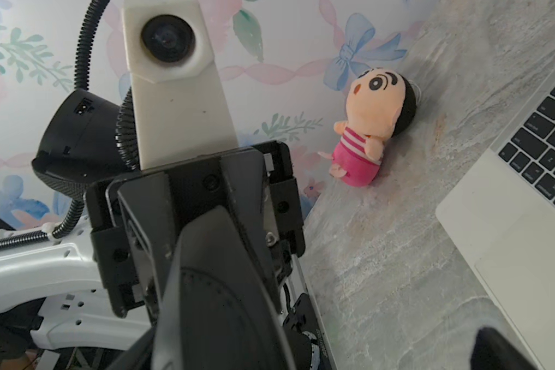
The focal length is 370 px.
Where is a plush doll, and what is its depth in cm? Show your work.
Location: (380, 103)
Endpoints: (342, 180), (395, 73)
Size in pixels = √((395 - 342)² + (180 - 73)²) = 119 px
Physical size ≈ 17.1 cm
Distance from the camera = focal length · physical size / size in pixels = 370 · 17.1 / 119 = 53.2 cm
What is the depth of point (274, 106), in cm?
72.1
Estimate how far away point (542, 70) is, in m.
0.41
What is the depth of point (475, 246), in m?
0.37
